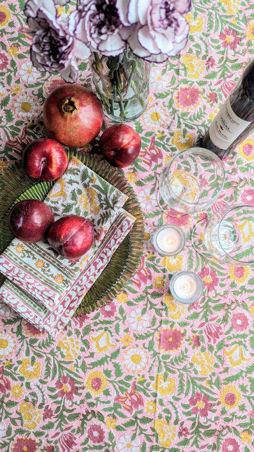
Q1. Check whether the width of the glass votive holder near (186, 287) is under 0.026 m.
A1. no

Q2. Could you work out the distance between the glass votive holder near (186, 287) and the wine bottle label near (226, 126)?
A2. Estimated: 0.26 m.

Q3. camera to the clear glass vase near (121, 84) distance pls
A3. 0.54 m, roughly.

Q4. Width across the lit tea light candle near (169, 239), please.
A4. Probably around 0.05 m.

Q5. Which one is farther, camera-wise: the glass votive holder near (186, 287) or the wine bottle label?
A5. The glass votive holder, it's more distant.

